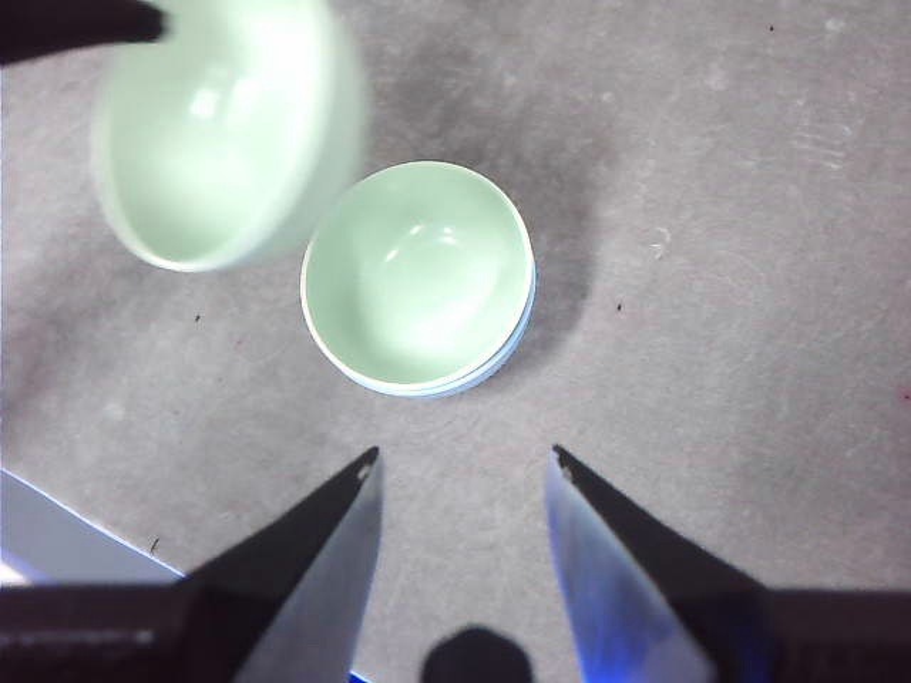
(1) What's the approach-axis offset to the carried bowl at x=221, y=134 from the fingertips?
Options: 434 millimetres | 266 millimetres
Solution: 266 millimetres
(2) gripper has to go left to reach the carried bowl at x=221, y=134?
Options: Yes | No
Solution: Yes
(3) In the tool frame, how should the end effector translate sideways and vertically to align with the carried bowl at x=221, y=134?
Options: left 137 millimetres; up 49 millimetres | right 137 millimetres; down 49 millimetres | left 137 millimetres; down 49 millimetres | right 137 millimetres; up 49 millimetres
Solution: left 137 millimetres; up 49 millimetres
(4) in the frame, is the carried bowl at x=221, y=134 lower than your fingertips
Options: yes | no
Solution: no
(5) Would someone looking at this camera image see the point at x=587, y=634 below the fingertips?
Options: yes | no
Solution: yes
